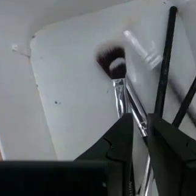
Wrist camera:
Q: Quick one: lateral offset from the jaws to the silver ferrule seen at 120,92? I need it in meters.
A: Best guess: 0.011 meters left.
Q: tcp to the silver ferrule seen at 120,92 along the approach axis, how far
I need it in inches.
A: Looks like 1.3 inches.
